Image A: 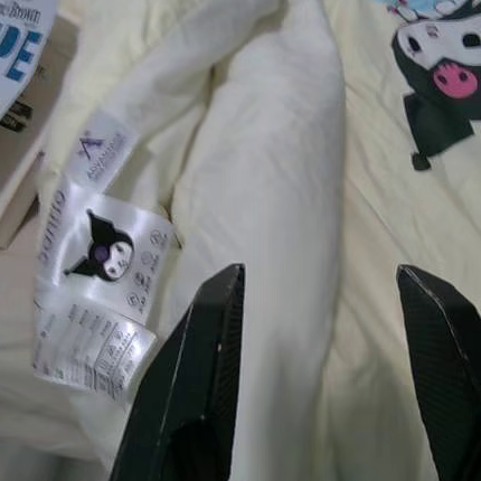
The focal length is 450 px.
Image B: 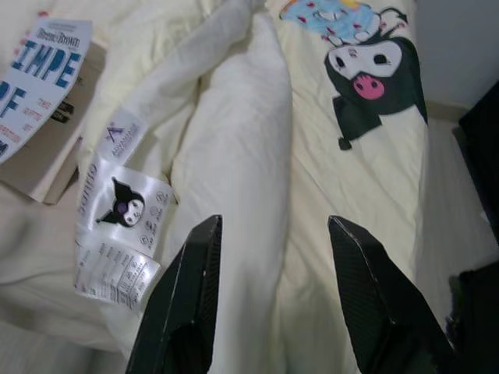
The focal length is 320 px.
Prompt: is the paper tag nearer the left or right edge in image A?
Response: Left.

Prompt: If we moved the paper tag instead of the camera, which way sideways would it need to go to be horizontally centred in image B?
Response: Right.

